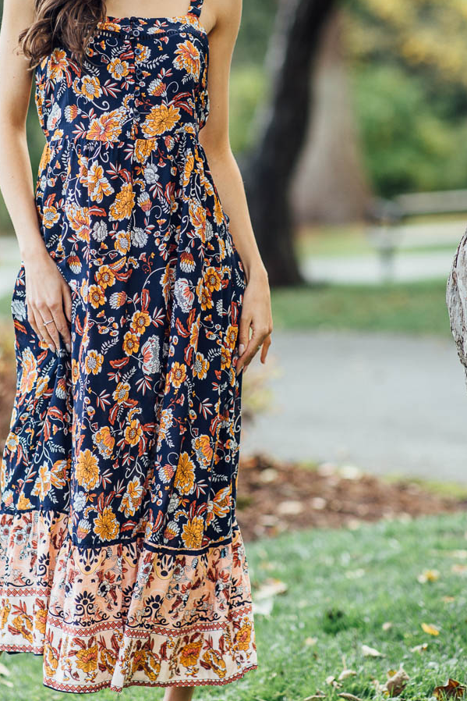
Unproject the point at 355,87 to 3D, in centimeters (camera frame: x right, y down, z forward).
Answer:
(336, -724, 3130)

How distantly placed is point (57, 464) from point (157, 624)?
44 centimetres

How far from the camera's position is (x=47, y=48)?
256 centimetres

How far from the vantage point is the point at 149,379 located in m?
2.59

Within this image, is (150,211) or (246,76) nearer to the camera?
(150,211)

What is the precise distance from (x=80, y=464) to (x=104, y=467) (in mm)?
55

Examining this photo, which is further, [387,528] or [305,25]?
[305,25]

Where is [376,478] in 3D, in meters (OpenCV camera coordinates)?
(0.76, 0.67, 6.15)

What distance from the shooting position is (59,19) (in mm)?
2510

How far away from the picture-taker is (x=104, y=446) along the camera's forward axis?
101 inches

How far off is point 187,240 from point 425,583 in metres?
2.02

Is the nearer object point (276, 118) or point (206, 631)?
point (206, 631)

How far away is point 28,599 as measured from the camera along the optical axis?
2.65m

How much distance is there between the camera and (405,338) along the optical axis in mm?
10477

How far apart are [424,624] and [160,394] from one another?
4.80 feet

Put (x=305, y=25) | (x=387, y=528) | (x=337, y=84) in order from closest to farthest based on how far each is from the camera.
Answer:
(x=387, y=528)
(x=305, y=25)
(x=337, y=84)

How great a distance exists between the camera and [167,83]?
259cm

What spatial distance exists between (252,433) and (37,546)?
4367 mm

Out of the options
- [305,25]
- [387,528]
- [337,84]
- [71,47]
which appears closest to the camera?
[71,47]

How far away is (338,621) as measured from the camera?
149 inches

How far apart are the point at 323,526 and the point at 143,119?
3.14 meters

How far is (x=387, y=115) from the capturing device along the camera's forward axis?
1210 inches

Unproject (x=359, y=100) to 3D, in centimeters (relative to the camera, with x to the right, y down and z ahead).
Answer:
(344, -681, 3094)
